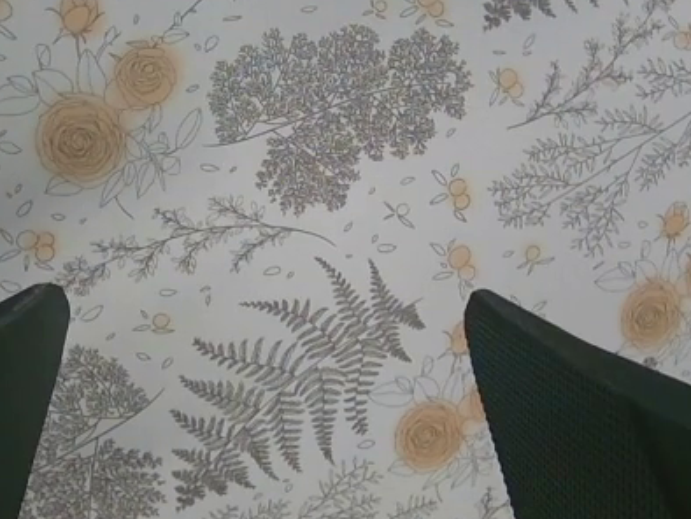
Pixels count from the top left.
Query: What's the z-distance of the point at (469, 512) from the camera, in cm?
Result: about 40.3 cm
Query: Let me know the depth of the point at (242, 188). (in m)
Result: about 0.323 m
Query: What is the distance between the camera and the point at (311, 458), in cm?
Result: about 36.4 cm
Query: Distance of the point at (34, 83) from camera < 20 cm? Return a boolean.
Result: false
